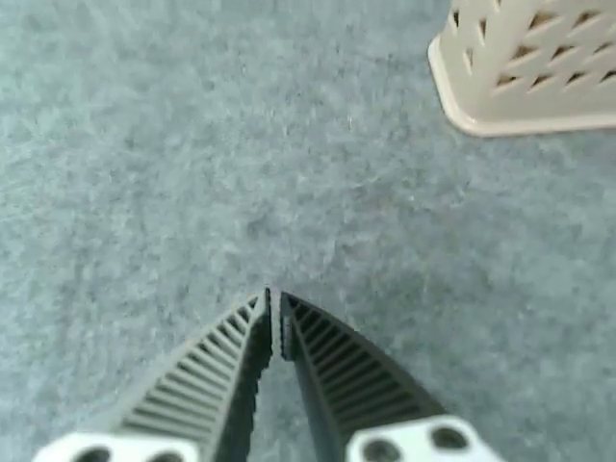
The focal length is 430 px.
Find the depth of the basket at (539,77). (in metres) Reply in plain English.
It's roughly 0.189 m from the lens.
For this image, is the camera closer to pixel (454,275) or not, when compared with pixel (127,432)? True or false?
False.
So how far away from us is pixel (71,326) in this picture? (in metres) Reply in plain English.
About 0.167 m from the camera.
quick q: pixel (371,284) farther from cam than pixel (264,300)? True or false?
True.
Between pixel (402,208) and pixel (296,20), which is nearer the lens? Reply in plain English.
I'd say pixel (402,208).
